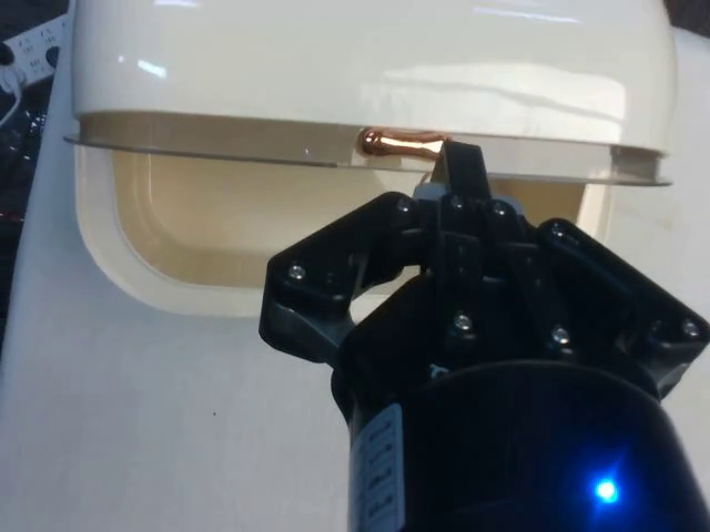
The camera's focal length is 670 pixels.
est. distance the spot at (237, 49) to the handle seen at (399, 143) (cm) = 8.3
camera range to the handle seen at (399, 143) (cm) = 31.7
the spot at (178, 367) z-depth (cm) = 58.5
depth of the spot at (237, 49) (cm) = 29.5
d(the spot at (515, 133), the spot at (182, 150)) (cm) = 15.3
